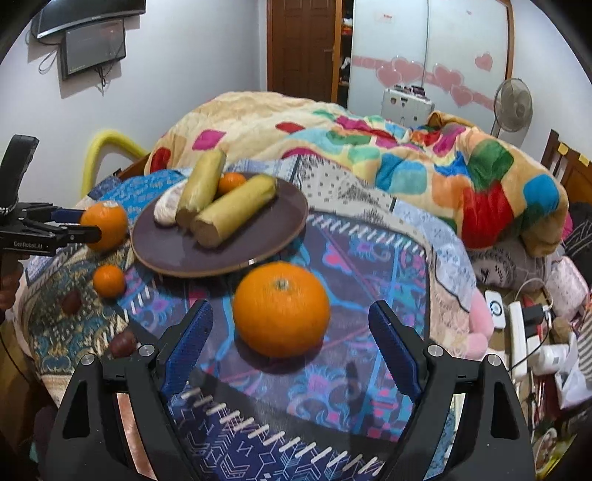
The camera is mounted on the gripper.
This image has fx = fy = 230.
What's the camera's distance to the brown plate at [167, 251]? ~20.4 cm
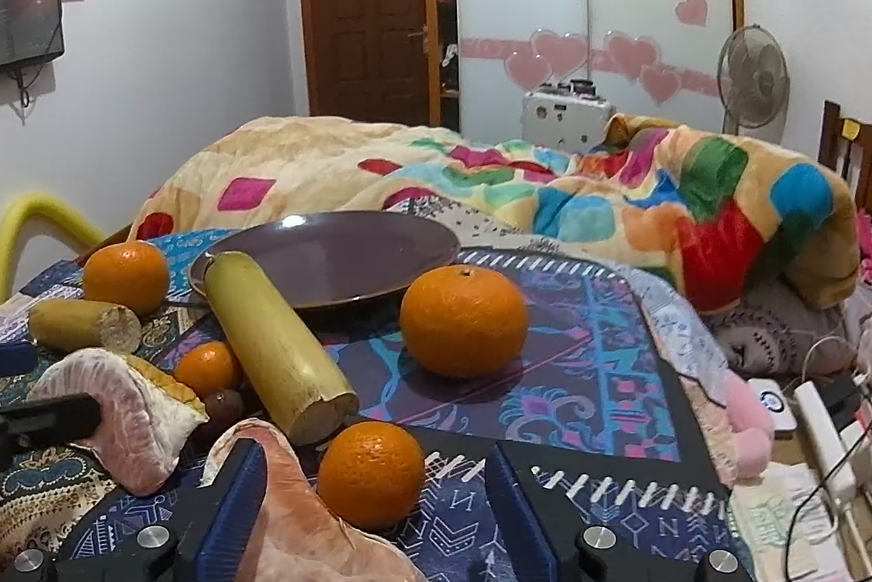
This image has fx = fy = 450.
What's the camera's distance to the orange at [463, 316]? ~19.3 cm
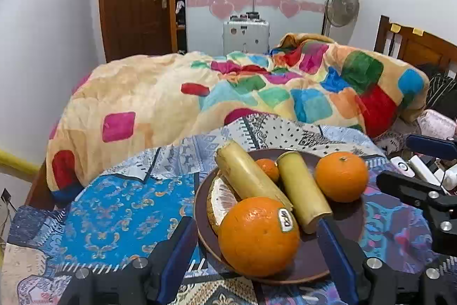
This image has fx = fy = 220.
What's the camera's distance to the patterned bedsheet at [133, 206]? ~24.1 cm
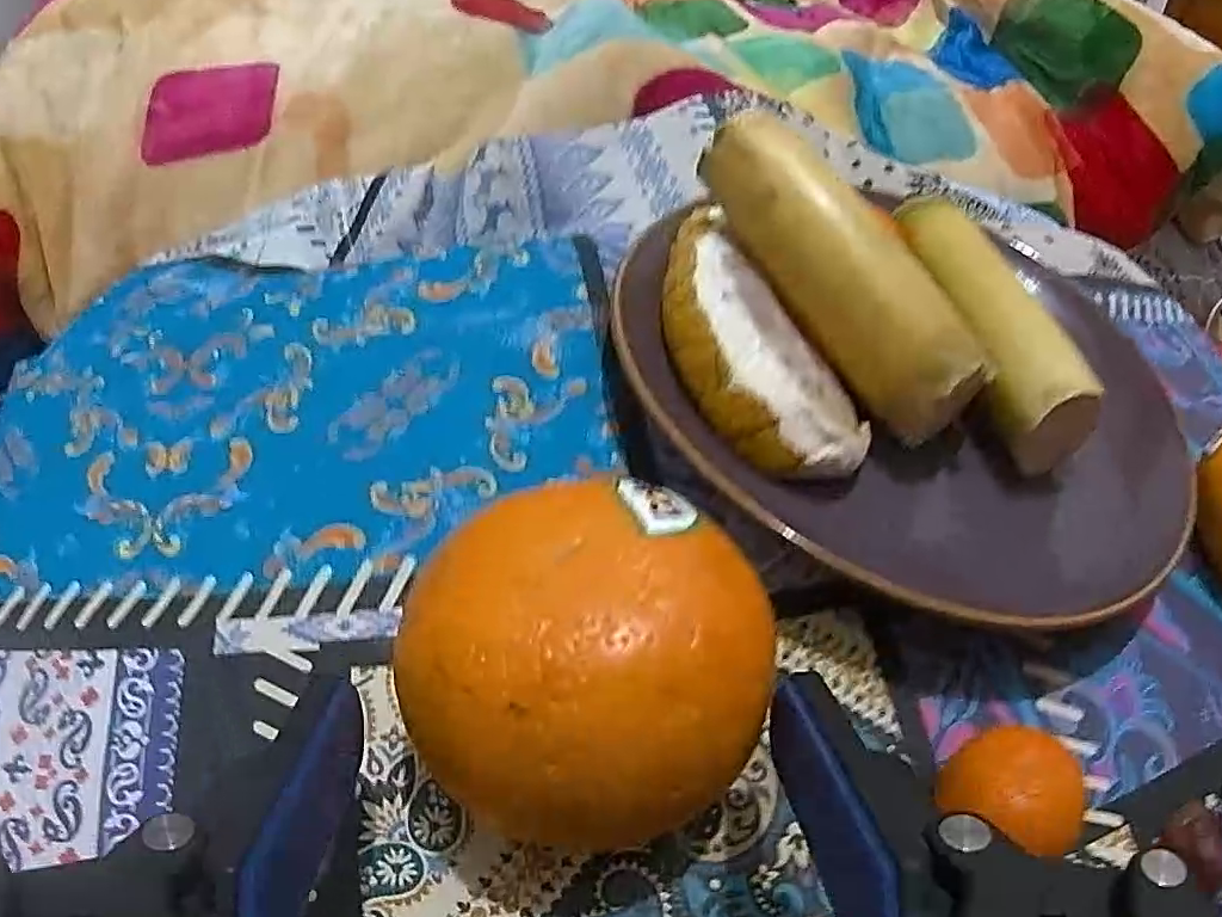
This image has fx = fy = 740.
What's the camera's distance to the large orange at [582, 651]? ~10.3 cm
